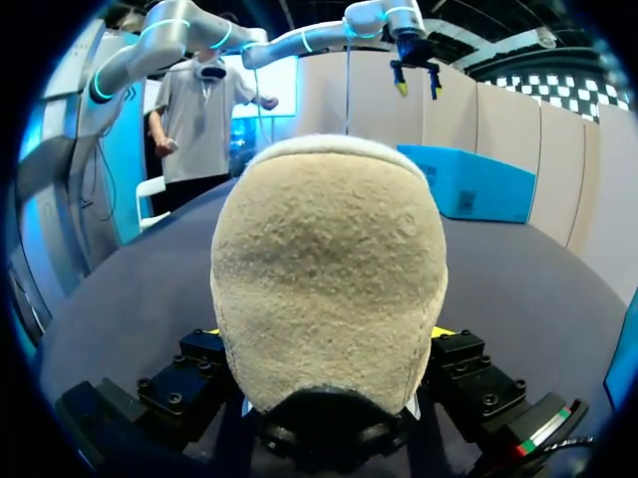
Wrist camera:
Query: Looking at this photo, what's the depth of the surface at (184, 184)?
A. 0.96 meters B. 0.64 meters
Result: B.
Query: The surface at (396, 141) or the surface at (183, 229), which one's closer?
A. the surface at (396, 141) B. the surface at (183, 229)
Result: B.
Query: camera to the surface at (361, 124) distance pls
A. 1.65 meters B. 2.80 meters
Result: A.
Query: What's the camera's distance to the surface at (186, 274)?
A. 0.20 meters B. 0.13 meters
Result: A.
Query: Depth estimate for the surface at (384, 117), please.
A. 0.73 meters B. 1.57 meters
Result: B.
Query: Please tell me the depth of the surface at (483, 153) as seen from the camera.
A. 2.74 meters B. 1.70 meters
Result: B.
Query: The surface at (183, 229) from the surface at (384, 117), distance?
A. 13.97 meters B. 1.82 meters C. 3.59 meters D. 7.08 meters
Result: B.
